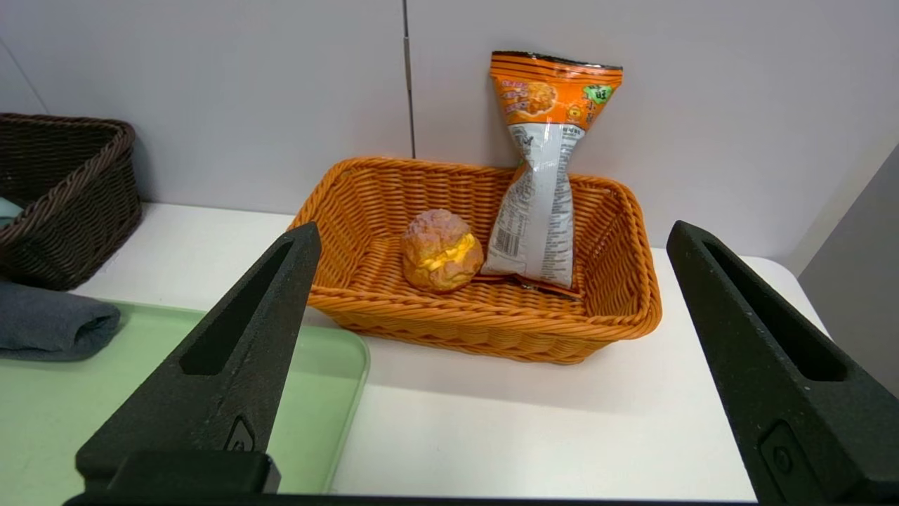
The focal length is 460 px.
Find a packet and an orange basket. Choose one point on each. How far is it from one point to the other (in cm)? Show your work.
Packet: at (553, 90), depth ≈ 36.7 cm
Orange basket: at (494, 318), depth ≈ 31.1 cm
Gap across the image ≈ 18.4 cm
Depth gap = 36.7 - 31.1 = 5.6 cm
Straight-line distance = √(gap across the image² + depth gap²) = √(18.4² + 5.6²) = 19.2 cm
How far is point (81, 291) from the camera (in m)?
0.449
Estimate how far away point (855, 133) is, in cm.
39.5
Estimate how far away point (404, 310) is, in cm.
31.9
